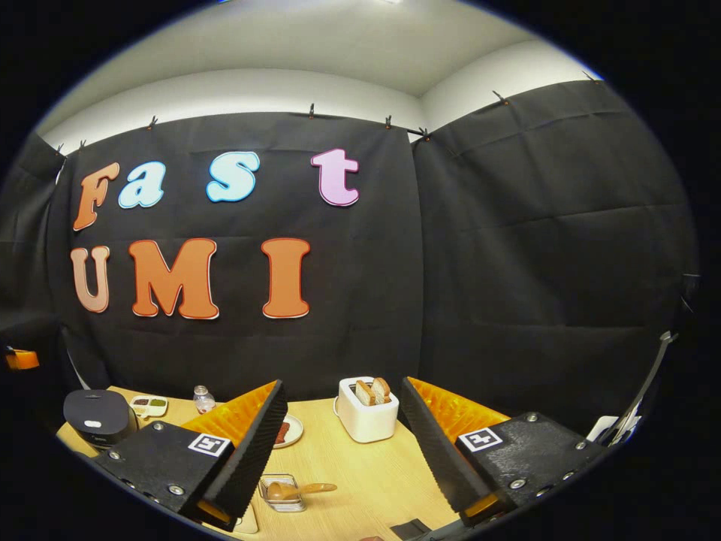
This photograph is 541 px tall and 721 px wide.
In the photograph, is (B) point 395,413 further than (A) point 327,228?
No

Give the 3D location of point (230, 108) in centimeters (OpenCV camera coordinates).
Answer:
(-53.9, -81.6, 71.3)

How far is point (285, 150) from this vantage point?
0.78 metres

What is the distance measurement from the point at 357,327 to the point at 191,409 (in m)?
0.73

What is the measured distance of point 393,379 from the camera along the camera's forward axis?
93.7 cm

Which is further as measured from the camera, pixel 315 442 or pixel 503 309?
pixel 503 309

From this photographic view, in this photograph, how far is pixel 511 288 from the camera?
66.1cm

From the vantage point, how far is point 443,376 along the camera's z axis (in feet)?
2.74

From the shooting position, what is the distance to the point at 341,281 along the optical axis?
856 millimetres

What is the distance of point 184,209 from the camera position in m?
0.65

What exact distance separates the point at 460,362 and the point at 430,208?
0.71 m

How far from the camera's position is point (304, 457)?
426 mm

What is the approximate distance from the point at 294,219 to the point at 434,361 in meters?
0.82

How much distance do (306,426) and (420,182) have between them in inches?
46.53

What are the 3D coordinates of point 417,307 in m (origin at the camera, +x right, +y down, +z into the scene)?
(0.241, 0.174, 0.981)

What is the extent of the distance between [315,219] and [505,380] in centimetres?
90.4

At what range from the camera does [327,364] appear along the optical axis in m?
0.83

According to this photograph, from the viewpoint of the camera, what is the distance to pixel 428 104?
4.678 ft

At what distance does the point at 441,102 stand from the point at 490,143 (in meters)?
1.16

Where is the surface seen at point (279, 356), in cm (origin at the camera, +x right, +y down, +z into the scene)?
(-27.8, 34.3, 77.0)

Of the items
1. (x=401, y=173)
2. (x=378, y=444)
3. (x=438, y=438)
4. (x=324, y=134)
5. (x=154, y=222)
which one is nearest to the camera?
(x=438, y=438)

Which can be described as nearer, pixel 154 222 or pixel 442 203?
pixel 154 222

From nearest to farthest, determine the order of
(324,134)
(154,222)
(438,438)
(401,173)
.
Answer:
(438,438) < (154,222) < (324,134) < (401,173)
